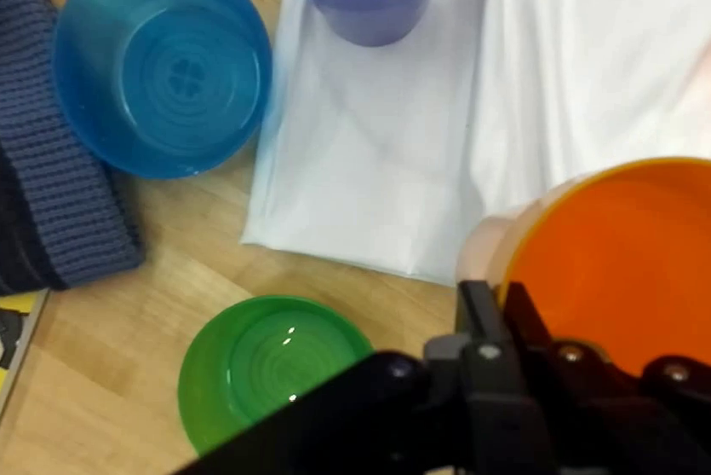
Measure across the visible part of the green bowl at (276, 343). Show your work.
Physical size: about 10.3 cm
Opposite edges: (179, 403), (333, 310)
Apparent size = sqrt((333 - 179)^2 + (403 - 310)^2) = 180 px
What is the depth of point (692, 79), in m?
0.362
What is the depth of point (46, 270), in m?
0.363
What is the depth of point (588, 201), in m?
0.214
